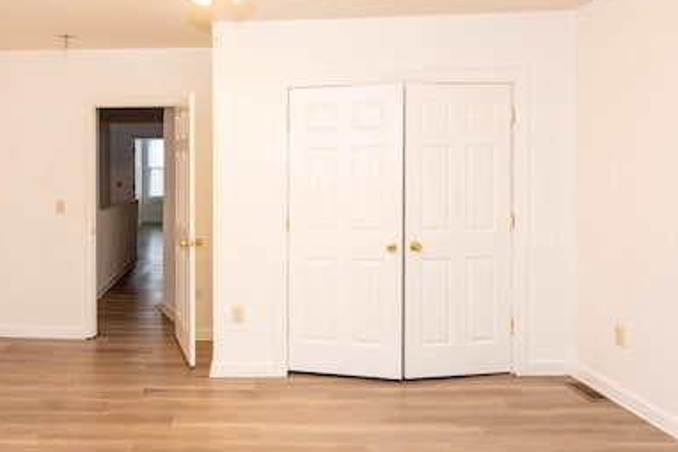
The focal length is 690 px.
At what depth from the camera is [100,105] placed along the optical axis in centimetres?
577

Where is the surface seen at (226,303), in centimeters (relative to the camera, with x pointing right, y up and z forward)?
(-79, -55, 475)

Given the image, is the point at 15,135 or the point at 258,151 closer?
the point at 258,151

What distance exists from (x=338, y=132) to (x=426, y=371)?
1740 mm

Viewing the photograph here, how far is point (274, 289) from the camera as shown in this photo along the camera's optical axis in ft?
15.6

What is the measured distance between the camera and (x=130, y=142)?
11.7 meters

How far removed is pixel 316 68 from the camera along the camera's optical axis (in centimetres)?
470

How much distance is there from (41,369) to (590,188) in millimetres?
3984

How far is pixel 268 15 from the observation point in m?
4.48

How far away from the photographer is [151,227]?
16.9 meters

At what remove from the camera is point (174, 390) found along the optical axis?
4.37 m

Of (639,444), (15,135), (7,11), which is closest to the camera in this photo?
(639,444)

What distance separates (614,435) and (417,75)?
8.27ft

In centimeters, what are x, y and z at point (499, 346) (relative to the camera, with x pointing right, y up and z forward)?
(111, -84, 481)

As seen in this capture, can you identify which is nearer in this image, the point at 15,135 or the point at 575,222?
the point at 575,222

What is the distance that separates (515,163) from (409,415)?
6.17ft

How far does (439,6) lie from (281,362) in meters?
2.57

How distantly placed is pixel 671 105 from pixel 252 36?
8.46 ft

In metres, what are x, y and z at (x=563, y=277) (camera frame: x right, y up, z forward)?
(1.53, -0.36, 4.82)

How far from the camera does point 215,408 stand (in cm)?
403

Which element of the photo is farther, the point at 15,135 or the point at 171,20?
the point at 15,135

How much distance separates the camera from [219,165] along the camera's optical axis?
469 cm

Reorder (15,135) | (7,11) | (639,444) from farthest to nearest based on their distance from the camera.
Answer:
(15,135) > (7,11) > (639,444)
